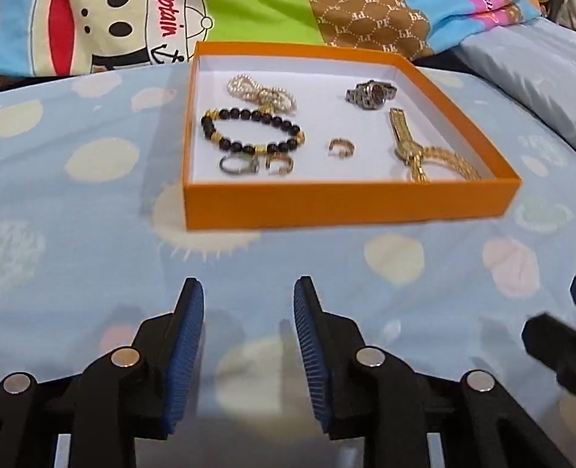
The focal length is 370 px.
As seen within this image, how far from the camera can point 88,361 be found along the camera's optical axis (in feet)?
0.437

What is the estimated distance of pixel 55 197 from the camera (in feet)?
0.619

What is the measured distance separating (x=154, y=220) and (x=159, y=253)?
23 mm

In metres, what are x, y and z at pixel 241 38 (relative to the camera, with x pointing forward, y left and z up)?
(0.392, 0.052, 0.230)

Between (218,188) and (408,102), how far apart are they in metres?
0.236

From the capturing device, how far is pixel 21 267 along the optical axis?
15.4 centimetres

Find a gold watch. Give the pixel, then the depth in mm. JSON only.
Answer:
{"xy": [413, 152], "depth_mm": 252}

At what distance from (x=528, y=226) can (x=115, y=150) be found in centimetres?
29.0

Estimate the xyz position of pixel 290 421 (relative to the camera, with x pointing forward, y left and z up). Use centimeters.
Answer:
(13.1, -0.2, -7.3)

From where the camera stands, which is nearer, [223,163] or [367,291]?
[367,291]

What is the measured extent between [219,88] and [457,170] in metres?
0.205

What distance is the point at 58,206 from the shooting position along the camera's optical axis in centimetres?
18.5

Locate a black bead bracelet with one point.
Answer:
(250,131)

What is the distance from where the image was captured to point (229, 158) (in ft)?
0.752

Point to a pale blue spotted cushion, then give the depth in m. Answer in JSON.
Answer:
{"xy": [5, 281], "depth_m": 0.147}

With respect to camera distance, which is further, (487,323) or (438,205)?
(438,205)

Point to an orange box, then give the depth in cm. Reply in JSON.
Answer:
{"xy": [343, 206], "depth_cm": 19.1}

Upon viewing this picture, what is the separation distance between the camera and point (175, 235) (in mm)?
184

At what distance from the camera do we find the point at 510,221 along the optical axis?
223 mm

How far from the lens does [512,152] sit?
287 millimetres

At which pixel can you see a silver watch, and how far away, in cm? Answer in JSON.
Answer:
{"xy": [370, 93], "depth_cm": 29.5}

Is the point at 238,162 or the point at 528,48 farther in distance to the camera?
the point at 528,48

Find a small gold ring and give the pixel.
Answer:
[340, 147]
